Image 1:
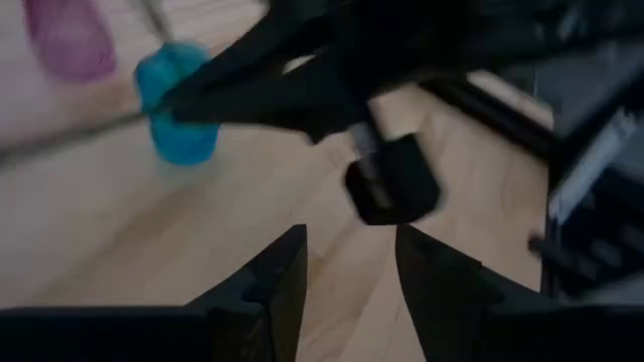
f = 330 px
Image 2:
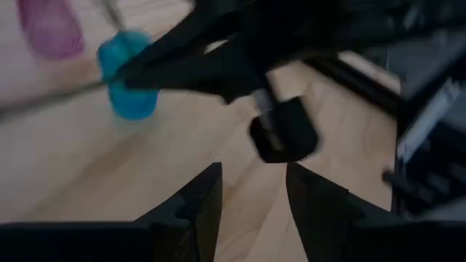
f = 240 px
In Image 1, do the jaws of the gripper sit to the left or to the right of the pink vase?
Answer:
right
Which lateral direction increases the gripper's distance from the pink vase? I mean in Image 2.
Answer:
right
